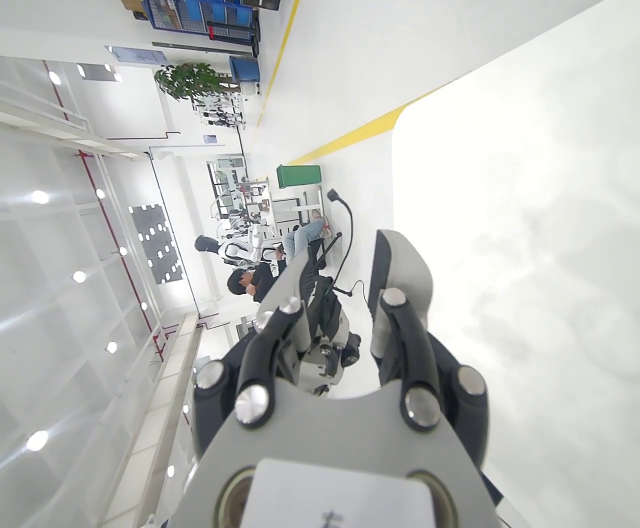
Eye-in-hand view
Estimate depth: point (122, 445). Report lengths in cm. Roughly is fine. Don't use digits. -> Four hundred twenty-two centimetres
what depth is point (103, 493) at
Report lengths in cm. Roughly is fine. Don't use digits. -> Three hundred sixty-four centimetres
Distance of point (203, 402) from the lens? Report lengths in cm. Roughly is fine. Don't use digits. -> Six centimetres
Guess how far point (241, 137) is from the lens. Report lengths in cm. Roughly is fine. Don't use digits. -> Six hundred twelve centimetres
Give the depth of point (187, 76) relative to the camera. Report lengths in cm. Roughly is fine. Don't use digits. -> Three hundred ninety-four centimetres
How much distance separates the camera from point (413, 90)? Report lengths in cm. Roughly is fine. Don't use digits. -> One hundred twenty centimetres
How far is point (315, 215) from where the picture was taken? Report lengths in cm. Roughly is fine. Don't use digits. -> Two hundred ninety-one centimetres
